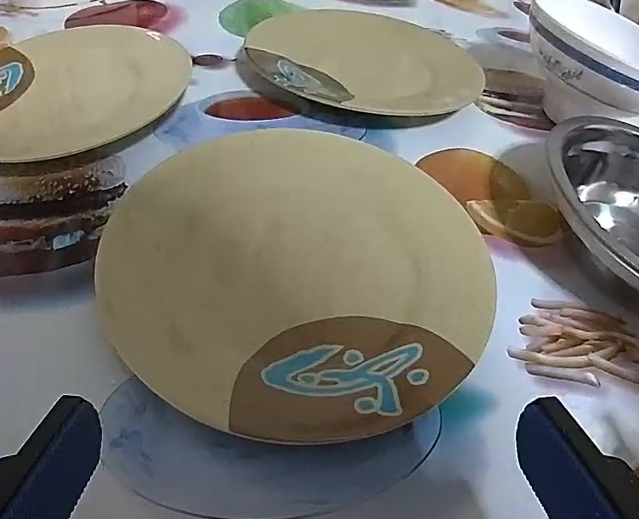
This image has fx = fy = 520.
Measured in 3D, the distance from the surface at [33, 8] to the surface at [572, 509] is 0.494 m.
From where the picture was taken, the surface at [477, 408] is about 0.171 m away.
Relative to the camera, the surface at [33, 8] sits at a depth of 0.371 m.
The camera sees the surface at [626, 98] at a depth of 0.256 m.
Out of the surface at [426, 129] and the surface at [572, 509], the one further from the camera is the surface at [426, 129].
